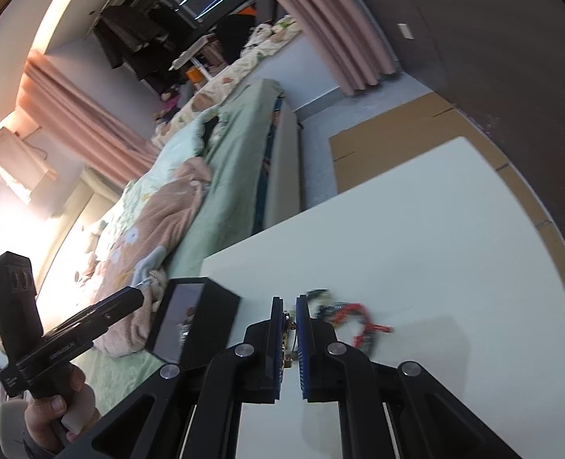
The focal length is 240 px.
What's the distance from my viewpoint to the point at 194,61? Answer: 143.4 centimetres
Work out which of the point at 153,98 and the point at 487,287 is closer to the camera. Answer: the point at 487,287
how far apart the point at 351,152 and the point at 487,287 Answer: 108.2 centimetres
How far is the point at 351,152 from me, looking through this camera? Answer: 111.4 centimetres
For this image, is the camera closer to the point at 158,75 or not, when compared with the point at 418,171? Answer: no
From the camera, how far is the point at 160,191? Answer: 64.1 centimetres
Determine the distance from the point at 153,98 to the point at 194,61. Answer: 102.5 centimetres
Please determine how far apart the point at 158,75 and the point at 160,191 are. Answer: 188.0 centimetres
